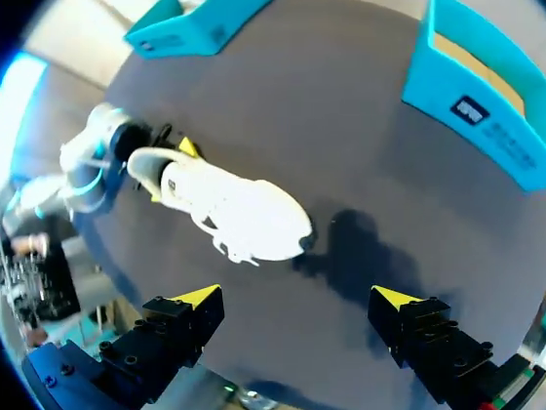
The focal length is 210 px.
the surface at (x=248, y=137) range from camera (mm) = 333
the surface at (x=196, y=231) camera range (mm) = 347
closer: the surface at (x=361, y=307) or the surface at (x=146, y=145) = surface at (x=361, y=307)
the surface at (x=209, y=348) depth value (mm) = 332
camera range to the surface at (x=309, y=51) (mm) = 318
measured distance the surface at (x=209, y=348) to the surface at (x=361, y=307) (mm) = 310
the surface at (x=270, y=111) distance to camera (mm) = 327
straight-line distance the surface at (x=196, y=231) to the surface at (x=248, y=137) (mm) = 187
